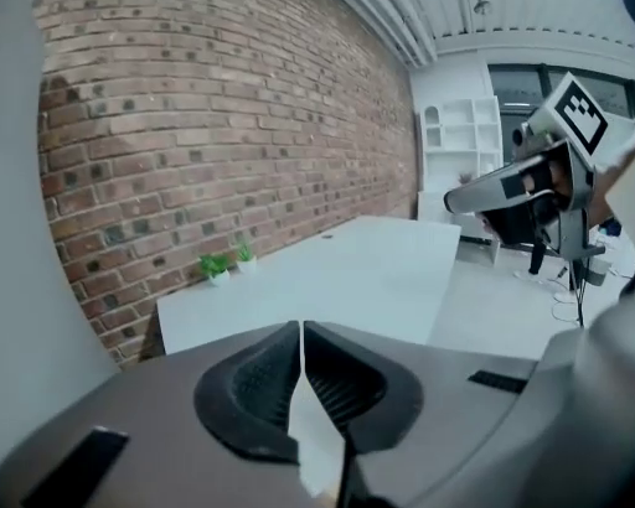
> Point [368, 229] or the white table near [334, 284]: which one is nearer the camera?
white table near [334, 284]
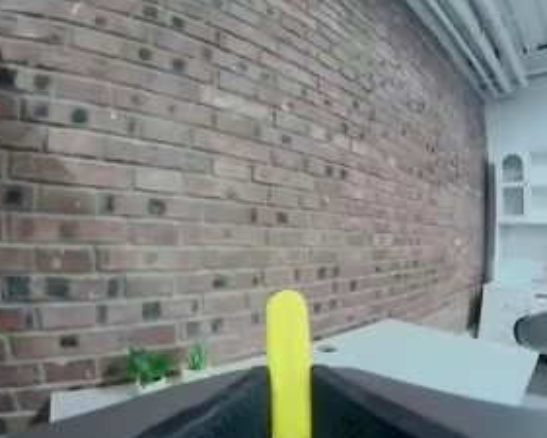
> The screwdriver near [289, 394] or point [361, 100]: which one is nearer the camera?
screwdriver near [289, 394]
